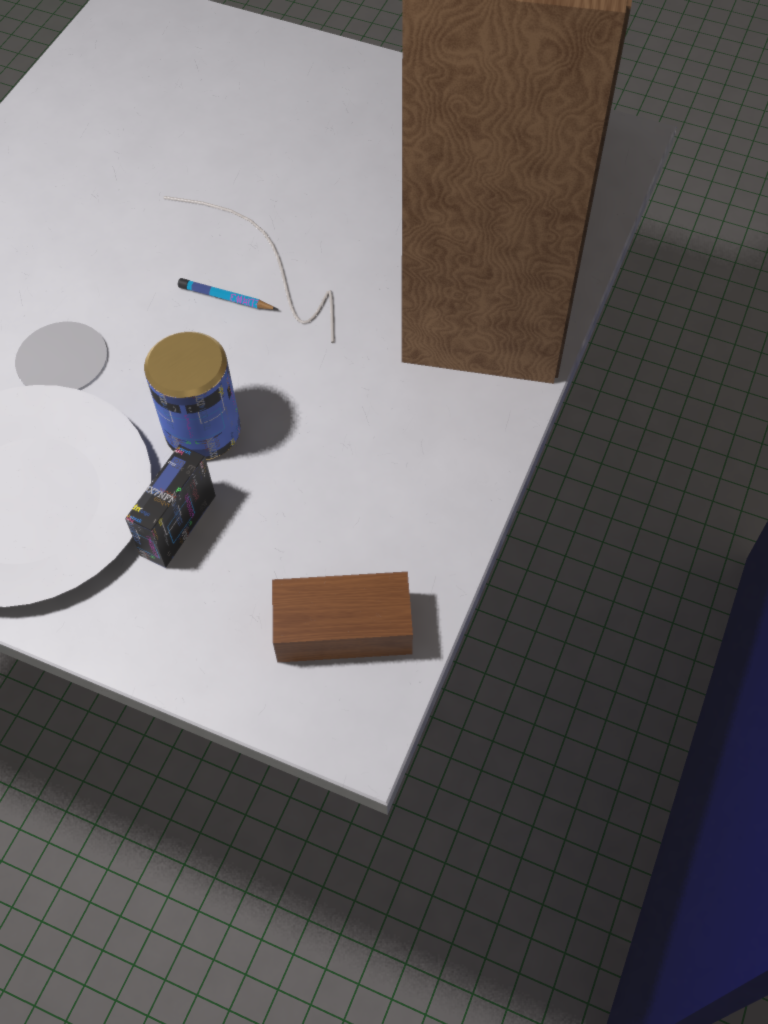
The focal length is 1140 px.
The depth gap between the can at (x=193, y=393) and the farther spot at (x=365, y=934) is 27 in.
The depth gap between the box at (x=171, y=506) and the farther spot at (x=241, y=74) is 15 in.
The depth gap between the spot at (x=45, y=571) and the farther spot at (x=154, y=246) is 8 in.
The direct distance between the spot at (x=45, y=571) and the spot at (x=114, y=418) works out to 7 in.
Between the spot at (x=114, y=418) and the spot at (x=179, y=46), the one that lies farther from the camera is the spot at (x=179, y=46).
The distance from the camera to the block at (x=341, y=617) is 38 in.
The estimated distance from the block at (x=341, y=617) to the can at (x=193, y=393) is 9 in.
From the viewpoint of this photo, the spot at (x=523, y=964) is 66 in away.
